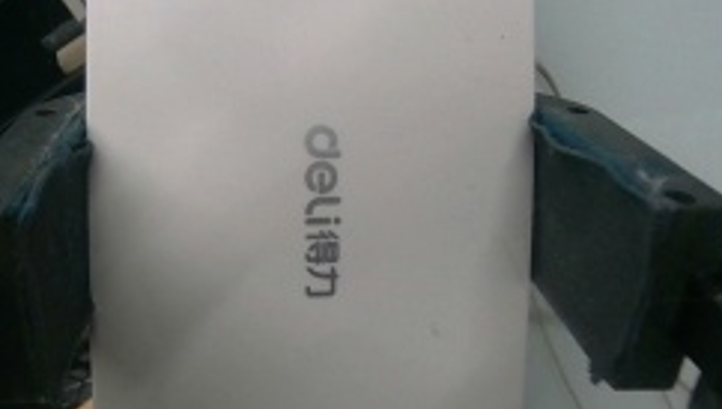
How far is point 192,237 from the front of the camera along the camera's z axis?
3.69 inches

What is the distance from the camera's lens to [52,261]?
0.258 feet

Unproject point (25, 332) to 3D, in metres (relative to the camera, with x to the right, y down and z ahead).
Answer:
(-0.040, 0.015, 0.073)

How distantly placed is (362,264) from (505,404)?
0.031 meters

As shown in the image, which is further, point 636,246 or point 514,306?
point 514,306

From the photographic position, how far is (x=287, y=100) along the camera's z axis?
0.313ft

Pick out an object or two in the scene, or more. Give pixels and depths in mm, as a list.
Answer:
- eraser (311, 16): 96 mm

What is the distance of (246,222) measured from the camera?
0.312 ft

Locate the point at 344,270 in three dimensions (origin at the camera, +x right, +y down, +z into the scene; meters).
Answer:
(-0.003, 0.010, 0.098)

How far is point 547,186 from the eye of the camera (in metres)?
0.100

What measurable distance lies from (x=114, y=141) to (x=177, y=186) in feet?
0.037

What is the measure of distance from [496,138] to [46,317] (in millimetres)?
69

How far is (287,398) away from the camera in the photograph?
0.321 feet

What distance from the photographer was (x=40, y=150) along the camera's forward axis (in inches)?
3.23

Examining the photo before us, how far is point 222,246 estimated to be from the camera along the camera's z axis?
0.310 feet

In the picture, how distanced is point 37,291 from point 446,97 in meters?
0.063
